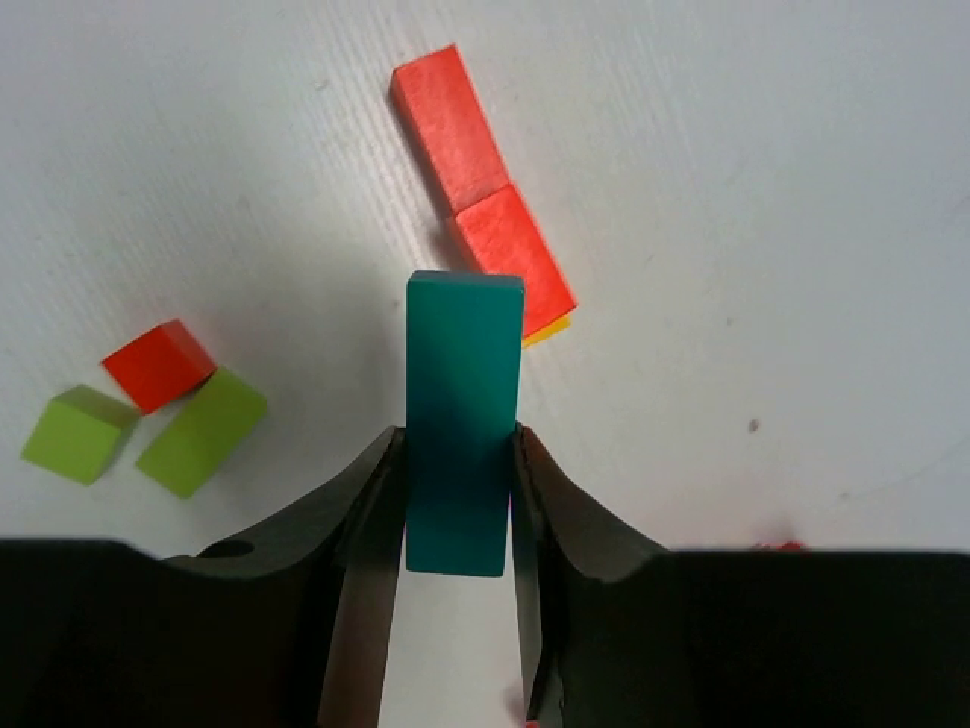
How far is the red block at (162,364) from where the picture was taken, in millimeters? 214 millimeters
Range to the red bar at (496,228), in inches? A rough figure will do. 8 inches
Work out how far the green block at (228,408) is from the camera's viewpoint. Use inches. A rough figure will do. 9 inches
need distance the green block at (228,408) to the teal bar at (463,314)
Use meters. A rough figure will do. 0.14 meters
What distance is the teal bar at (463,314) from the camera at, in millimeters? 129 millimeters
